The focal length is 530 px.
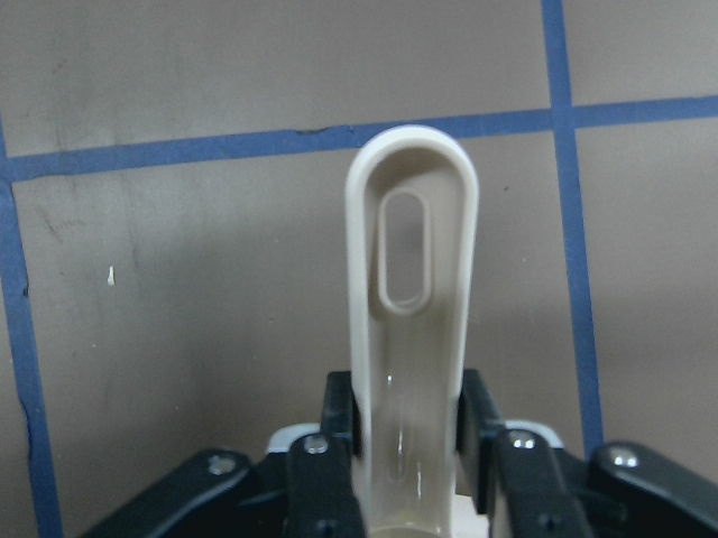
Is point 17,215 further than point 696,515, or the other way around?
point 17,215

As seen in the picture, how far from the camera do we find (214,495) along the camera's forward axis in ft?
0.310

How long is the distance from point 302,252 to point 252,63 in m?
0.082

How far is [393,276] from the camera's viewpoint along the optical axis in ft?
0.738

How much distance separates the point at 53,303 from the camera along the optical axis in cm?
21.5

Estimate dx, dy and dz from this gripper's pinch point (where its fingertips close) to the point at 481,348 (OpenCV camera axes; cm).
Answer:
(3.9, -0.3, 7.3)

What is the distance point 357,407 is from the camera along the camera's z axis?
0.142 metres

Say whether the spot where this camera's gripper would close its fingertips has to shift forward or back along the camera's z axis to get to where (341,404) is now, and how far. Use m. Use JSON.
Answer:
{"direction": "back", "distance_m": 0.027}

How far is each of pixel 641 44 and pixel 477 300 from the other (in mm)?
137

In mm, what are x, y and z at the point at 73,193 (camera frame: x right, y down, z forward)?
(-121, -31, 214)

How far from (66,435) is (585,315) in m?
0.229

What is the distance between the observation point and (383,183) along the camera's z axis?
133mm

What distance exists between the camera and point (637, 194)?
0.236 meters

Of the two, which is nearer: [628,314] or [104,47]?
[104,47]

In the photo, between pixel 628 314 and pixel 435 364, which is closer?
pixel 435 364

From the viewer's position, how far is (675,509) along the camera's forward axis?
8.8cm

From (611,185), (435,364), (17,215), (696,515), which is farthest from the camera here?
(611,185)

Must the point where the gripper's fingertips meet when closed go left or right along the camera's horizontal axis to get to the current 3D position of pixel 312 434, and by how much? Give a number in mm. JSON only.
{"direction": "left", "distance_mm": 23}

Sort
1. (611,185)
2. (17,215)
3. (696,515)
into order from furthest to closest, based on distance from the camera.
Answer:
(611,185), (17,215), (696,515)

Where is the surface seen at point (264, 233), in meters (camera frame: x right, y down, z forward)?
(-0.044, -0.014, 0.222)

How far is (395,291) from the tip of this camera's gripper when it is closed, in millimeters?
72

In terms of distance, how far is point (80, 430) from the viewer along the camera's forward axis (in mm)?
218

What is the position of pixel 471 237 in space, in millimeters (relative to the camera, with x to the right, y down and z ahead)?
(26, -8, 133)

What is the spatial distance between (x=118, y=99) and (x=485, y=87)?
155 mm

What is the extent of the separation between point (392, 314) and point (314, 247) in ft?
0.272

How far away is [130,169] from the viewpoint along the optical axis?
8.51 inches
